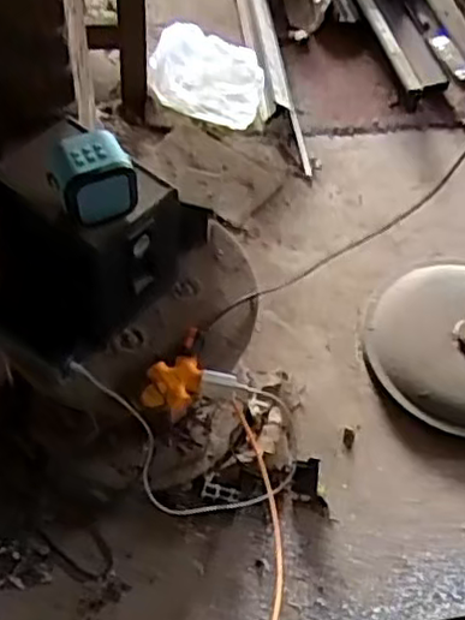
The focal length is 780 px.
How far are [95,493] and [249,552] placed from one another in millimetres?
280

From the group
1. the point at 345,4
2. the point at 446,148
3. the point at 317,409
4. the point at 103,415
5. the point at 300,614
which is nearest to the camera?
the point at 103,415

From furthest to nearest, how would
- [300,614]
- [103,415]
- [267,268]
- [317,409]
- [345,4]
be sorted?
1. [345,4]
2. [267,268]
3. [317,409]
4. [300,614]
5. [103,415]

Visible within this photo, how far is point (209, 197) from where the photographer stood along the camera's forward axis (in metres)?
1.201

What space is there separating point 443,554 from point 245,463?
37.5 cm

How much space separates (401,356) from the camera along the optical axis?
4.934 feet

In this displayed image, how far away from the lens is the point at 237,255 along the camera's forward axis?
1226 mm

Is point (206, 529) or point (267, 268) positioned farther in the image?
point (267, 268)

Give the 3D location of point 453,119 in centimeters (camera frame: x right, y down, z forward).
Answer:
(55.9, -48.1, 196.9)

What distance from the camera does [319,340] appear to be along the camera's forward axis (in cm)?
156.6

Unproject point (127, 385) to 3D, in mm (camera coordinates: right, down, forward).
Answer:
(-149, 108, 1122)

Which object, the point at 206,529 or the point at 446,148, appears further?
the point at 446,148

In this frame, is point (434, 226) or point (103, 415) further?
point (434, 226)

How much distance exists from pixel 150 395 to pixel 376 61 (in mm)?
1332

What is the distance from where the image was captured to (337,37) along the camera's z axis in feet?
6.812

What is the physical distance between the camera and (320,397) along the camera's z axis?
1474mm

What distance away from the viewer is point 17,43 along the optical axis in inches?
43.43

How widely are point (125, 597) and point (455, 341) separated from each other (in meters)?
0.771

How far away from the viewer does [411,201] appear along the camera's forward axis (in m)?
1.832

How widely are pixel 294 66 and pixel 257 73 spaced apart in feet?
0.520

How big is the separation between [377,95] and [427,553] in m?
1.169

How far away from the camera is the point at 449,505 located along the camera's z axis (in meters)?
1.369

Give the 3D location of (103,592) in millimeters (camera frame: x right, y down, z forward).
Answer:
(-208, 458, 1264)
